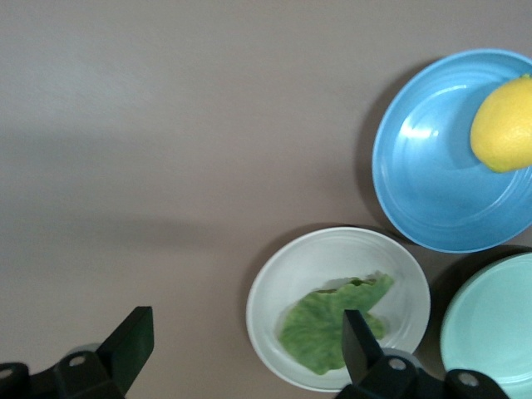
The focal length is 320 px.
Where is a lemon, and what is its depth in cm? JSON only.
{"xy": [501, 128], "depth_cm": 27.1}
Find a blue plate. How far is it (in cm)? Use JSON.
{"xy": [442, 199], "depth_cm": 33.8}
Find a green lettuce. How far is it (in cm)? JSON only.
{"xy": [311, 332], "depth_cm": 36.3}
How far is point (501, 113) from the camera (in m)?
0.273
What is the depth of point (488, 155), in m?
0.286
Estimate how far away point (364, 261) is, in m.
0.355
